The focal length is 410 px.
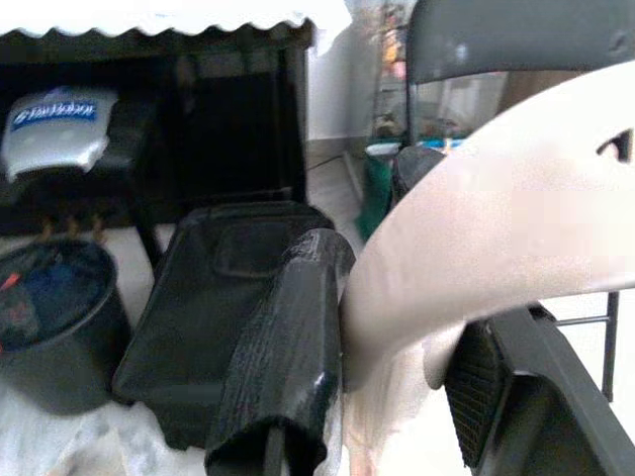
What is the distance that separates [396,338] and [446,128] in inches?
49.73

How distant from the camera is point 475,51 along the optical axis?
2.325 feet

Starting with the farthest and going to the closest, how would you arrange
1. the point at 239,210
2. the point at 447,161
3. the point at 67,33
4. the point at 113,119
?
1. the point at 239,210
2. the point at 113,119
3. the point at 67,33
4. the point at 447,161

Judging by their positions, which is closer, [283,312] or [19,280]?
[283,312]

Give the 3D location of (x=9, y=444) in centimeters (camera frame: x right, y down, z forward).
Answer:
(-61.4, 41.2, 82.0)

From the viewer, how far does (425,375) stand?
0.239 feet

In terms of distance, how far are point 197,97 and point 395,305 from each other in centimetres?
102.9

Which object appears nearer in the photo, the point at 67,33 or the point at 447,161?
the point at 447,161

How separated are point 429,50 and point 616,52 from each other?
0.366 meters

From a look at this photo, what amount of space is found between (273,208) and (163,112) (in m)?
0.355

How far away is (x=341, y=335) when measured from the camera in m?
0.070

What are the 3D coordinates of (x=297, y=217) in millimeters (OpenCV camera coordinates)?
(-47, -50, 964)

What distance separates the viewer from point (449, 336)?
0.066m

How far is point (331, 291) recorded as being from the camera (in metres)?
0.064

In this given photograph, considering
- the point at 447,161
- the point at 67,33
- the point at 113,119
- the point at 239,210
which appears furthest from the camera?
the point at 239,210

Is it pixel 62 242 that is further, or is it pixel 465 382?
pixel 62 242

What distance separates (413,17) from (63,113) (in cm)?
64.9

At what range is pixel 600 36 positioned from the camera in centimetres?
73.6

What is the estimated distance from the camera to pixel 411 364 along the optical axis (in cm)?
7.0

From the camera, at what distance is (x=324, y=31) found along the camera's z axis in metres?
0.677

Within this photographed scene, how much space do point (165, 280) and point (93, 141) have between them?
293 millimetres

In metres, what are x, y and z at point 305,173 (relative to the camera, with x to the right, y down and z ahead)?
(-0.029, -0.163, 1.014)

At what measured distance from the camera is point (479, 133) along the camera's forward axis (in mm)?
61
